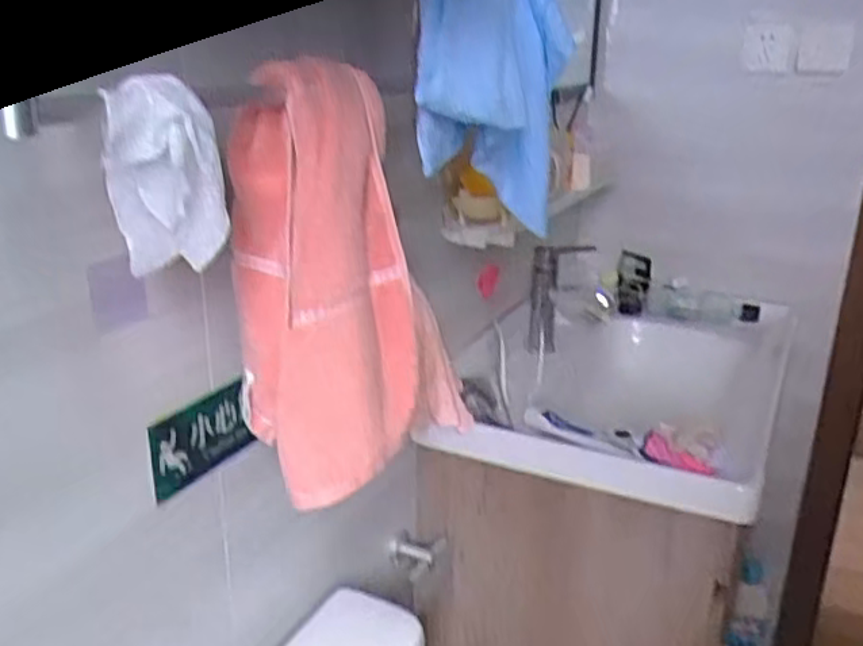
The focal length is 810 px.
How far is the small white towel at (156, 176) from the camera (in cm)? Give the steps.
Edge pixels: (164, 74), (197, 272)
Real span ≈ 12.8 cm
Span in pixels = √((197 - 164)² + (272 - 74)²) = 201 px
Distance = focal length × real span / span in pixels = 810 × 12.8 / 201 = 51.6 cm
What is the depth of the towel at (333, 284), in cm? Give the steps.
Edge pixels: (259, 66), (374, 477)
Real span ≈ 35.1 cm
Span in pixels = √((374 - 259)² + (477 - 66)²) = 427 px
Distance = focal length × real span / span in pixels = 810 × 35.1 / 427 = 66.6 cm
